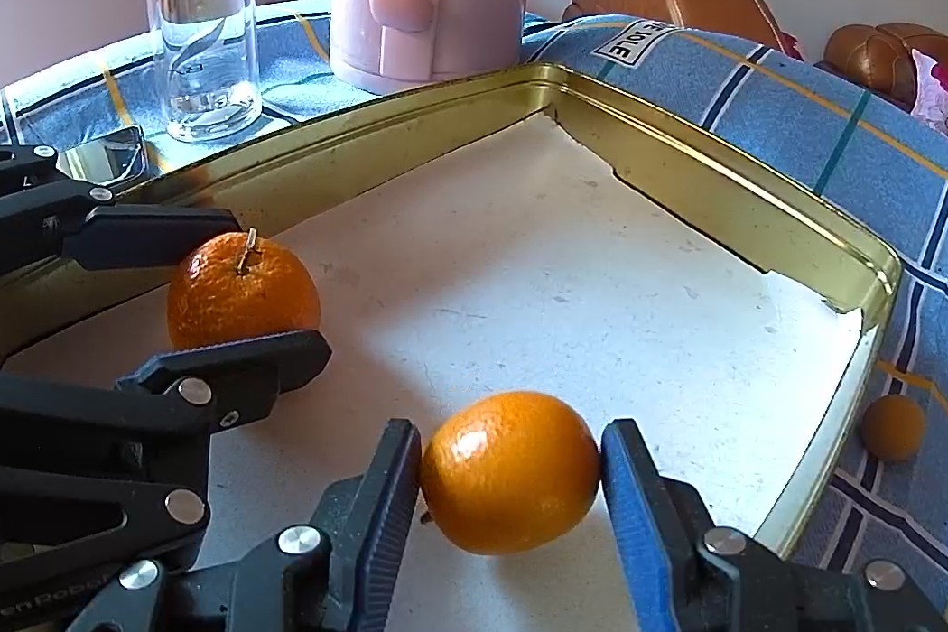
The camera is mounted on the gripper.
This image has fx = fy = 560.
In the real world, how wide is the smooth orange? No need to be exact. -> 36 millimeters.
